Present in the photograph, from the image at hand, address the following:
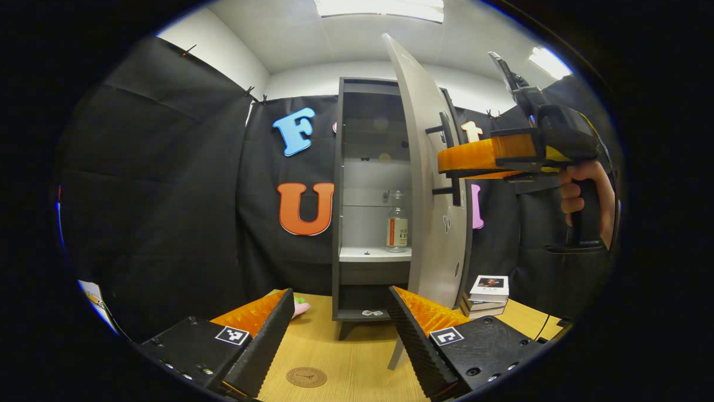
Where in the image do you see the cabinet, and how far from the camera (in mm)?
[372,199], 737 mm

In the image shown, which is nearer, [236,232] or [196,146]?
[196,146]

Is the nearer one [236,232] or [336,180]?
[336,180]

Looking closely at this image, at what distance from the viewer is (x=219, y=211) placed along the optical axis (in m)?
0.78

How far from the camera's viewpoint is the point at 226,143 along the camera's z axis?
2.673ft

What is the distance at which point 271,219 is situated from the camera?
35.32 inches

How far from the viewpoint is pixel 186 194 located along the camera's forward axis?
59.9 cm

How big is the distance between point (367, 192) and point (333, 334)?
2.011ft

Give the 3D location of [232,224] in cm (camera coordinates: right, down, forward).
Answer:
(-66.1, 13.5, 84.8)

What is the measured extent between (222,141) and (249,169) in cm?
25.1

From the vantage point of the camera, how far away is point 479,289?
552mm

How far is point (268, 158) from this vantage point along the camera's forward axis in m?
0.96

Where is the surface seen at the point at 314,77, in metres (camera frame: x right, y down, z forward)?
(-0.396, -1.392, 1.471)

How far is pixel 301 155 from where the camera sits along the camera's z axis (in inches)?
38.90

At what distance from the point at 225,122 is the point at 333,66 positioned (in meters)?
1.40

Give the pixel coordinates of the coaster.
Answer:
[306, 377]

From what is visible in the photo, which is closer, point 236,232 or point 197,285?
point 197,285

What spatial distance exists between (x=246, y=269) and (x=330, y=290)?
19.50 inches

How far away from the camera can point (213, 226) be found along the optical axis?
29.03 inches
